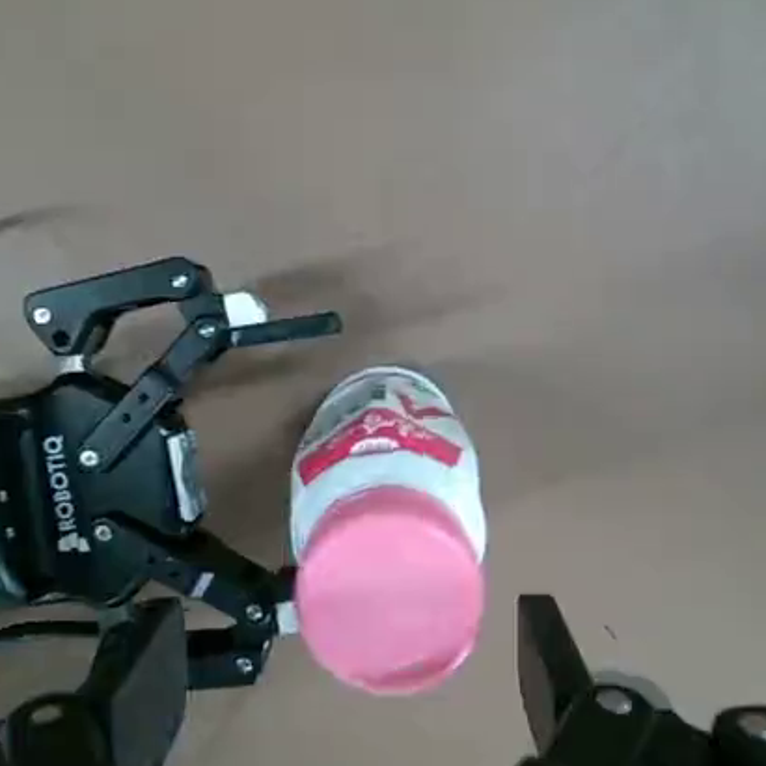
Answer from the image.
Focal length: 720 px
pre-approach fingertip alignment for the glossy pink plastic screw cap at (394, 591) (inches): 0.3 to the right, then 0.4 up
